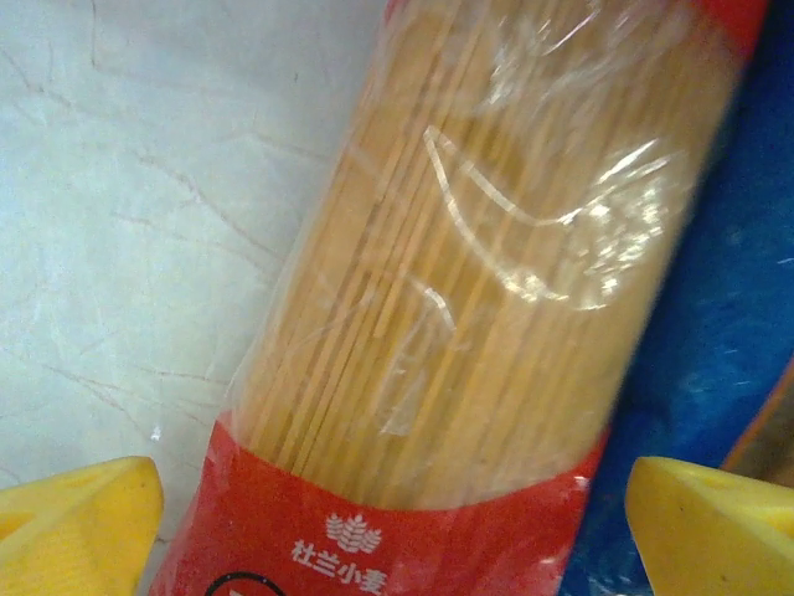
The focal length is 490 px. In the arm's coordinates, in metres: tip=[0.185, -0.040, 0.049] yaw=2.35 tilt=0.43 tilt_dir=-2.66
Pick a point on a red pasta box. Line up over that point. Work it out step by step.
Red pasta box: at (498, 273)
Spot straight below the gripper: (393, 481)
Error right in the picture: about 0.021 m
Error up in the picture: about 0.040 m
Picture right, in the arm's axes = (cos(yaw), sin(yaw)) = (cos(2.35), sin(2.35)) = (-0.703, 0.711)
Picture up, in the arm's axes = (-sin(yaw), cos(yaw)) = (-0.711, -0.703)
Move = error right * picture right + error up * picture up = 0.021 * (-0.703, 0.711) + 0.040 * (-0.711, -0.703) = (-0.043, -0.013) m
New position = tip + move = (0.185, -0.040) + (-0.043, -0.013) = (0.142, -0.053) m
Distance to move = sqrt((-0.043)^2 + (-0.013)^2) = 0.045 m
Already lined up (within 0.02 m)? 0.045 >= 0.02, so no
